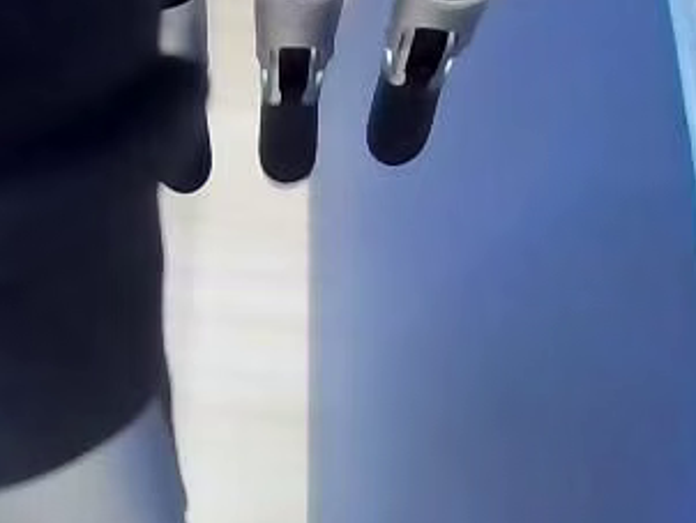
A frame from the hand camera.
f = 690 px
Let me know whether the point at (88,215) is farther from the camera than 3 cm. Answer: yes
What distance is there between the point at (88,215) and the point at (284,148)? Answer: 10.5 cm
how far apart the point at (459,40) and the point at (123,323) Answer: 8.9 cm
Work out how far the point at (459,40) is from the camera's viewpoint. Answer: 12.7 cm
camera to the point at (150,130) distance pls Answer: 5.6 cm
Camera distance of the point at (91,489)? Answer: 6.1 cm
